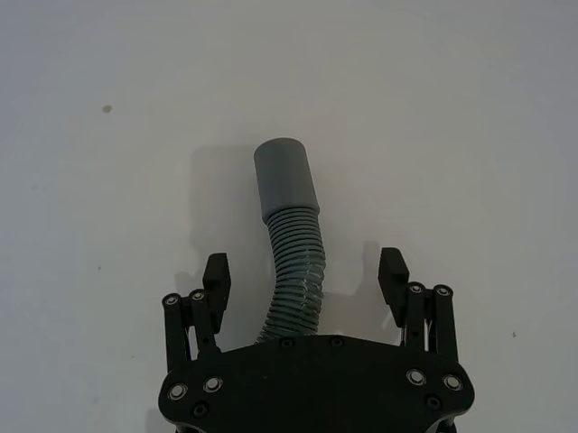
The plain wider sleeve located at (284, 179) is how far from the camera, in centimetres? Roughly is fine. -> The plain wider sleeve located at (284, 179) sits about 16 cm away.
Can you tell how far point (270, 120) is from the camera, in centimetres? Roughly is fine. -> Estimated at 20 cm.
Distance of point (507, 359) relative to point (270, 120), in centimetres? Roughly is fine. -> My estimate is 17 cm.
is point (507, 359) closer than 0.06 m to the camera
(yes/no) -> no
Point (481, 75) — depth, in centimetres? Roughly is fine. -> Somewhere near 21 cm.
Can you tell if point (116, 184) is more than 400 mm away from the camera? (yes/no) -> no
